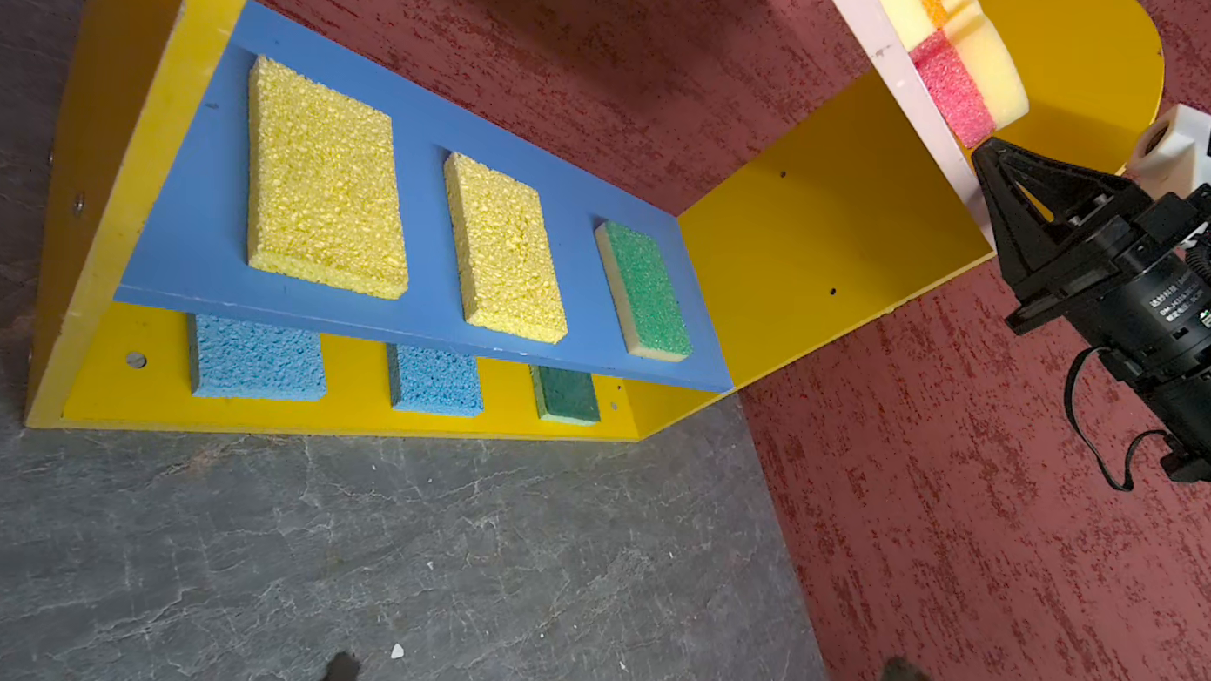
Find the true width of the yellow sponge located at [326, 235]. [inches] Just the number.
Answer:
3.1
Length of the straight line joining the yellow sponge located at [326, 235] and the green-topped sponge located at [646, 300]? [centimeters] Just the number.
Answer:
26.7
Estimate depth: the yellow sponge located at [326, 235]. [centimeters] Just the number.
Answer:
30.0
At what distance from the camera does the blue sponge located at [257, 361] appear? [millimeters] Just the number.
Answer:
383
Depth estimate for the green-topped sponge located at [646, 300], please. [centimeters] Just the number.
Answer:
50.4
